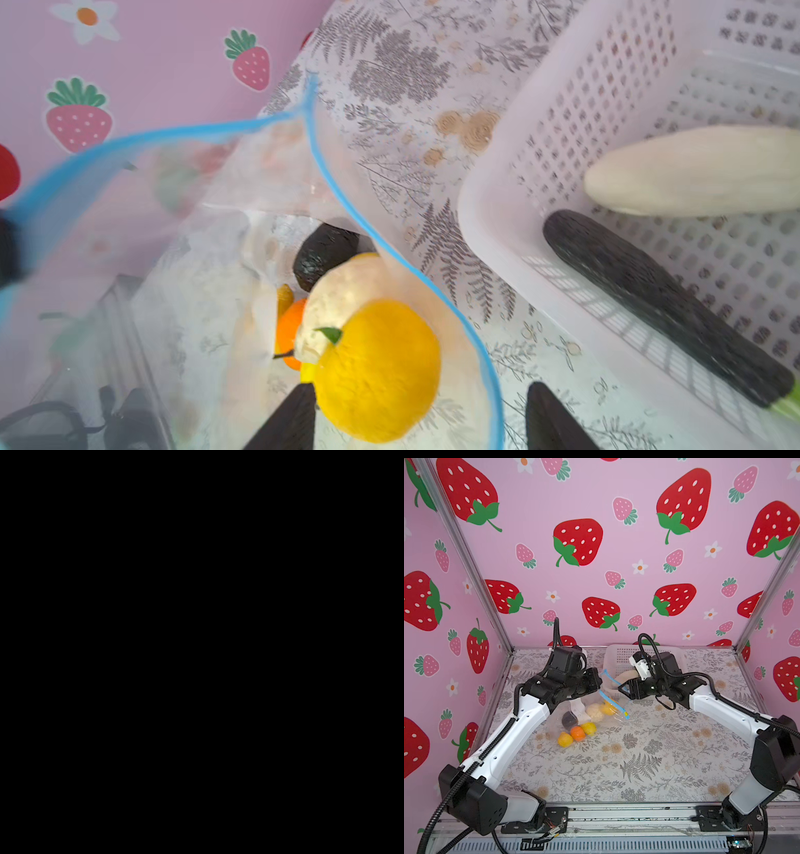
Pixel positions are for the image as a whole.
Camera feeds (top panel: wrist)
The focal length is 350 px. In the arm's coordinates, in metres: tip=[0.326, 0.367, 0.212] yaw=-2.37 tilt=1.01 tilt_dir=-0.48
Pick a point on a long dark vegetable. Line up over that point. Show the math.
Long dark vegetable: at (664, 306)
Going straight down, the gripper lands at: (538, 394)
Gap right in the picture ≈ 0.087 m
Gap up in the picture ≈ 0.045 m
Picture right, in the arm's axes = (cos(yaw), sin(yaw)) = (cos(-2.37), sin(-2.37)) = (-0.717, -0.697)
Picture up, in the arm's axes = (-sin(yaw), cos(yaw)) = (0.697, -0.717)
Move = gap right × picture right + gap up × picture up = 0.087 × (-0.717, -0.697) + 0.045 × (0.697, -0.717) = (-0.031, -0.093) m
Goal = tip + move = (0.326, 0.367) + (-0.031, -0.093) = (0.295, 0.274) m
Distance to move = √((-0.031)² + (-0.093)²) = 0.098 m
Lined up to begin with (within 0.02 m)? 0.098 ≥ 0.02, so no
